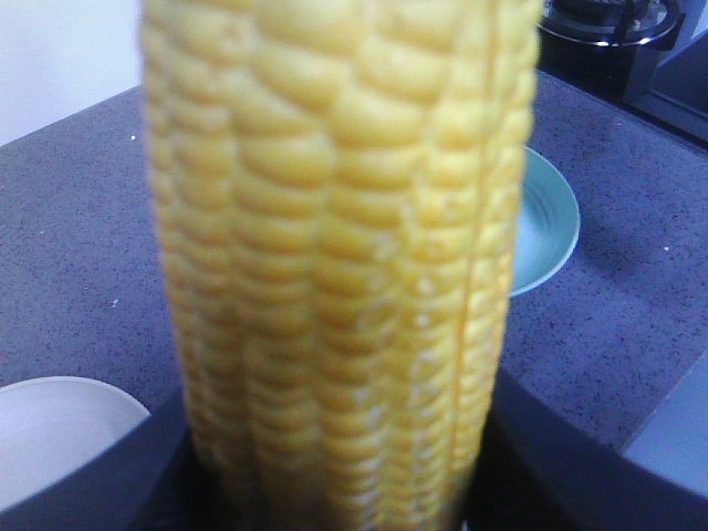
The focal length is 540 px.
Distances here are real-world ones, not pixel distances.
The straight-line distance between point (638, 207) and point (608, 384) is 7.4 inches.
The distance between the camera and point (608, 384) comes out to 14.9 inches.
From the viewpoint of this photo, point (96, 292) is 17.8 inches away.
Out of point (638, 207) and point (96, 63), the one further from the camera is point (96, 63).
